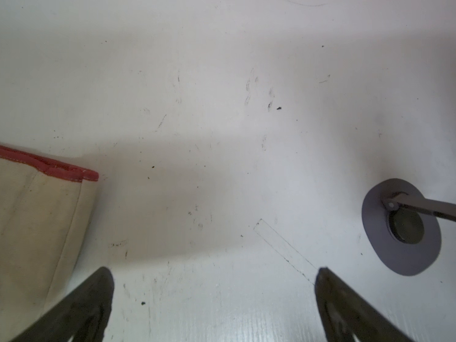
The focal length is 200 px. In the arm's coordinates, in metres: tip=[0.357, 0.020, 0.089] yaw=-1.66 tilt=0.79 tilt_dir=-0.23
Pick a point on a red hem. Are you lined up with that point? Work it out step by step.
Red hem: at (66, 172)
Spot straight below the gripper: (200, 261)
Error right in the image ~ -0.102 m
Error up in the image ~ 0.061 m
Image right, in the arm's axes = (cos(yaw), sin(yaw)) = (cos(-1.66), sin(-1.66)) = (-0.089, -0.996)
Image up, in the arm's axes = (-sin(yaw), cos(yaw)) = (0.996, -0.089)
Move = error right * image right + error up * image up = -0.102 * (-0.089, -0.996) + 0.061 * (0.996, -0.089) = (0.070, 0.096) m
New position = tip + move = (0.357, 0.020) + (0.070, 0.096) = (0.427, 0.116) m
Distance to move = sqrt(0.070**2 + 0.096**2) = 0.119 m
Lined up (within 0.02 m)? 0.119 >= 0.02, so no
